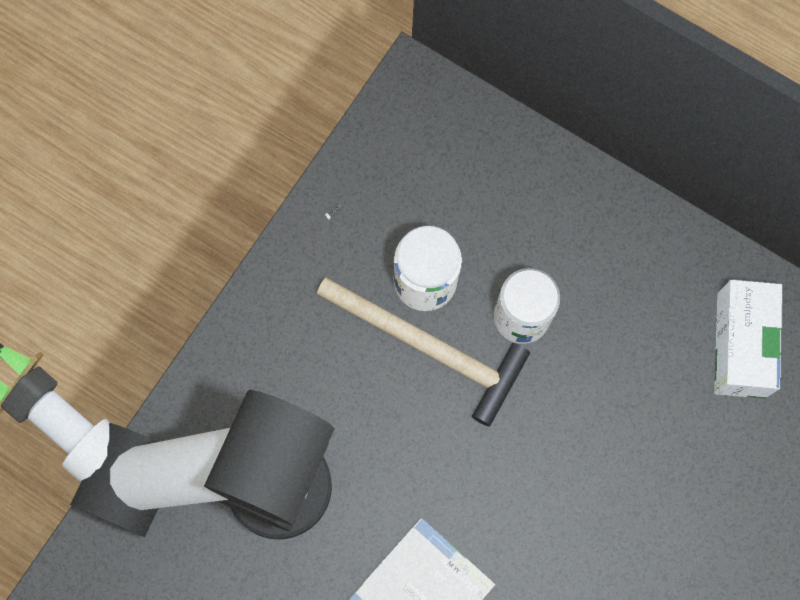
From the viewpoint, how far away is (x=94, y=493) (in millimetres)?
1639

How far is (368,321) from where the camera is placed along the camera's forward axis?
178.0 cm

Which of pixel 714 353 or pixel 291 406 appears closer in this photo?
pixel 291 406

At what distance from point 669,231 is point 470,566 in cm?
51.9

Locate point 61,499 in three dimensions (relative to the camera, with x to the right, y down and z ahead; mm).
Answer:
(-619, 365, 2509)

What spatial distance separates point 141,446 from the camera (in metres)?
1.628

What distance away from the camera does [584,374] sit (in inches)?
70.22

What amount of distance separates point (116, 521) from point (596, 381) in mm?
631

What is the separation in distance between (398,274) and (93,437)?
0.421 m

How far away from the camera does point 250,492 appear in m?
1.376

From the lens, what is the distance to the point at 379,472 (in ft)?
5.735

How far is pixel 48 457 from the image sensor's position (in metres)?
2.527

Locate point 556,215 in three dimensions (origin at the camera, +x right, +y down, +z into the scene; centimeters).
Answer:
(21.0, -11.3, 183.6)

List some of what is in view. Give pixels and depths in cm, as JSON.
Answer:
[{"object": "jar", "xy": [426, 268], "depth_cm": 168.7}, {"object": "hammer", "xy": [437, 349], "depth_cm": 176.3}]

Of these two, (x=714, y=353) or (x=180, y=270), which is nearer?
(x=714, y=353)

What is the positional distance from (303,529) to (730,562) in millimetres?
538

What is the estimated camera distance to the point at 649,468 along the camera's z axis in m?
1.755

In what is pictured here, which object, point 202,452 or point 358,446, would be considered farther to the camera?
point 358,446
